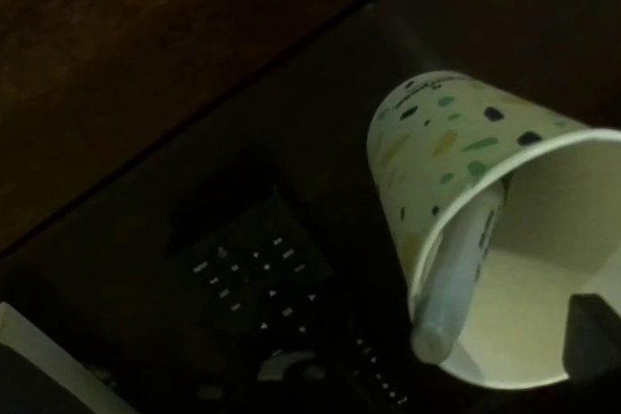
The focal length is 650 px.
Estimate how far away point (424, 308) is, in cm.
18.0
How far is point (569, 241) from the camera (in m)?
0.236
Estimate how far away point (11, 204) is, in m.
0.260
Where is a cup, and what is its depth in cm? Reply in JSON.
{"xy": [596, 226], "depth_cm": 22.4}
